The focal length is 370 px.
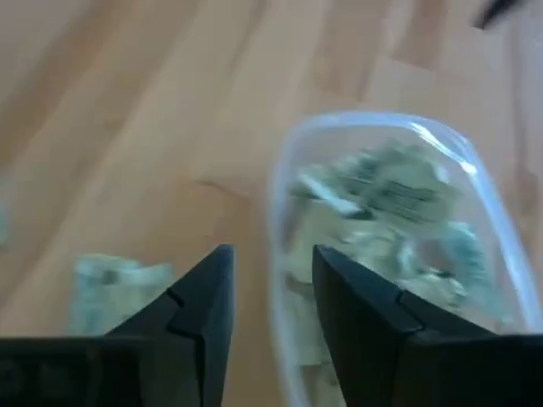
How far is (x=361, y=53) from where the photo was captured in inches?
10.38

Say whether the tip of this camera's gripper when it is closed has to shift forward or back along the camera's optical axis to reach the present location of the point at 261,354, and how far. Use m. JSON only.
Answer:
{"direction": "forward", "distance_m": 0.057}

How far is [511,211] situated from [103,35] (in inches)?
11.03

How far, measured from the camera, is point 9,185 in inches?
7.35

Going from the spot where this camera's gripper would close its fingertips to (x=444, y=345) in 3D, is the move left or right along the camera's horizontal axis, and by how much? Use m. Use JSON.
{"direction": "right", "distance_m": 0.022}

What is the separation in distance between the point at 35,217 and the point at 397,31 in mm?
272

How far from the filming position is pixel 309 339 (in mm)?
169

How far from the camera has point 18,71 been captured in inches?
8.73

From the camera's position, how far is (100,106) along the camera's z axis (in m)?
0.217

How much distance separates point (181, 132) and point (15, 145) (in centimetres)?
9.4

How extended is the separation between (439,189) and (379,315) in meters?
0.112

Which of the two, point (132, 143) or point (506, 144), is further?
point (506, 144)

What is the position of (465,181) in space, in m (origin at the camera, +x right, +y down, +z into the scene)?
(0.112, -0.013, 0.221)

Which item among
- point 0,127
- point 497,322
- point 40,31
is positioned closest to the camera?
point 497,322

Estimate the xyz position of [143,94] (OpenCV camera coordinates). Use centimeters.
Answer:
(-8.0, -6.8, 22.5)

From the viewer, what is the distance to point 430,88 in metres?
0.255

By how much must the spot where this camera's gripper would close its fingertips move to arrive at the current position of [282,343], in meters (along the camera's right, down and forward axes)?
(0.002, 0.046, 0.060)

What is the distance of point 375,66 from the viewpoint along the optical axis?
0.259 m

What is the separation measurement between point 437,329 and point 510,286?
16.4cm

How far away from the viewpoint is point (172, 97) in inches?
8.92

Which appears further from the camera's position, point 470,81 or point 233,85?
point 470,81

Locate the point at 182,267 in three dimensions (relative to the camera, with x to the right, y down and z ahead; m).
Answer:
(-0.044, 0.031, 0.179)

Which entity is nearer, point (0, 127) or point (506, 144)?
point (0, 127)

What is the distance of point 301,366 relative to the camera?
0.543 ft

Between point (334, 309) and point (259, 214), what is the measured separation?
111 millimetres

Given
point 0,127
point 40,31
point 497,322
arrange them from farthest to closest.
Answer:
1. point 40,31
2. point 0,127
3. point 497,322

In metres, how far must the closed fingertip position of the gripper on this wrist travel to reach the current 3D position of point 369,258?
0.057
